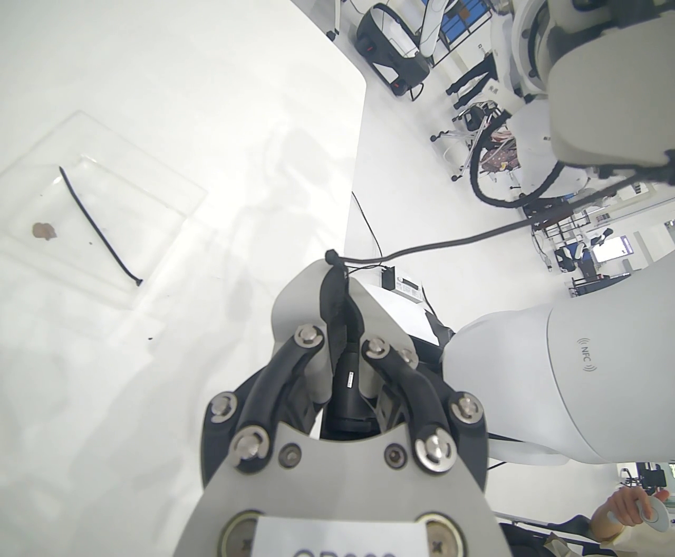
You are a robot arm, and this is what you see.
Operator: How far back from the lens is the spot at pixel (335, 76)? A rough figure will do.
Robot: 45 cm
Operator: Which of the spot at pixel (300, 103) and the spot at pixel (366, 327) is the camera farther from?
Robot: the spot at pixel (300, 103)
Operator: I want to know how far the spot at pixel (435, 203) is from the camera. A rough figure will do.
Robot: 216 cm
